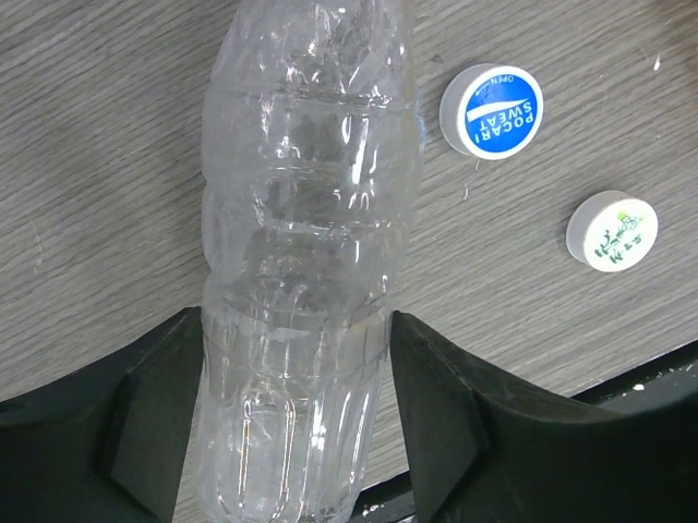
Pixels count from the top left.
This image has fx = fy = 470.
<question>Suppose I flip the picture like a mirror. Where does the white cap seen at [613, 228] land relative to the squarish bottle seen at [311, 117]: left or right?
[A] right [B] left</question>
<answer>B</answer>
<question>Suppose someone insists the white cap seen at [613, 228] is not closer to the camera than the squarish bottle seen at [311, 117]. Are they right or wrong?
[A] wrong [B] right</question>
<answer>B</answer>
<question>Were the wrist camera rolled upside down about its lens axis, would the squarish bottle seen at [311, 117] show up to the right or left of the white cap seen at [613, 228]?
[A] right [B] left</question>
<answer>A</answer>
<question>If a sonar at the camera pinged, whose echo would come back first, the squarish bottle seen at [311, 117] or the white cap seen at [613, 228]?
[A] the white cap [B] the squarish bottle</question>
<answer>B</answer>
